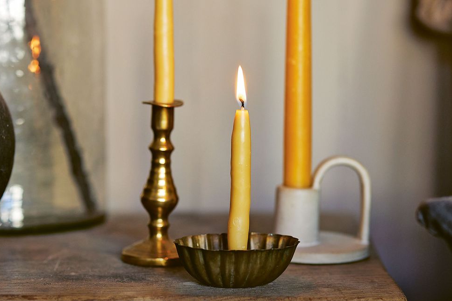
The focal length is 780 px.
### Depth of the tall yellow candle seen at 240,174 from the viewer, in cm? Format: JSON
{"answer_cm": 54.6}

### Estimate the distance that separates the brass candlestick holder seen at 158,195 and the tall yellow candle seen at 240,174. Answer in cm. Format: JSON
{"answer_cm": 11.1}

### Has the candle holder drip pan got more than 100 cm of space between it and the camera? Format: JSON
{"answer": false}

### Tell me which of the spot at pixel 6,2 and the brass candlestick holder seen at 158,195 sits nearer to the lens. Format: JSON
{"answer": "brass candlestick holder seen at 158,195"}

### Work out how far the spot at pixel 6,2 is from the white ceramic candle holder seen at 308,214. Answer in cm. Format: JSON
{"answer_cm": 35.5}

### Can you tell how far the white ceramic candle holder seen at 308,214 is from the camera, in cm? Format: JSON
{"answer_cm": 66.0}

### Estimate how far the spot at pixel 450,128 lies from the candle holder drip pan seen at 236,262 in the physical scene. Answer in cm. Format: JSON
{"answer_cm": 42.8}

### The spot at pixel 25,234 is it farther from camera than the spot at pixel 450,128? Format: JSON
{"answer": false}

